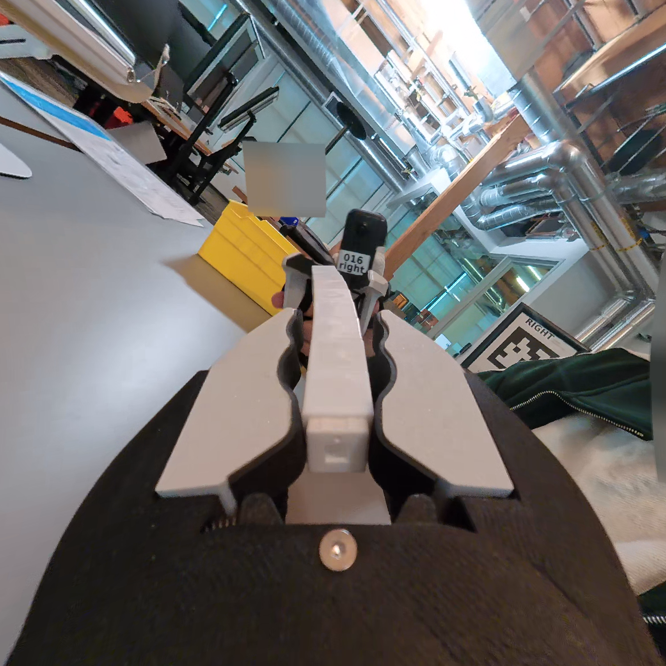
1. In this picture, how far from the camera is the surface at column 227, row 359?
About 9.9 cm.
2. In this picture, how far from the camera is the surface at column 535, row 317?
About 101.8 cm.
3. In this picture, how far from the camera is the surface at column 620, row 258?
About 256.6 cm.
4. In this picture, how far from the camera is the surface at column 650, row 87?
About 236.0 cm.
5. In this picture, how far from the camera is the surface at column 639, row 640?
About 4.2 cm.
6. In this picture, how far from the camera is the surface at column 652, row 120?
About 251.3 cm.
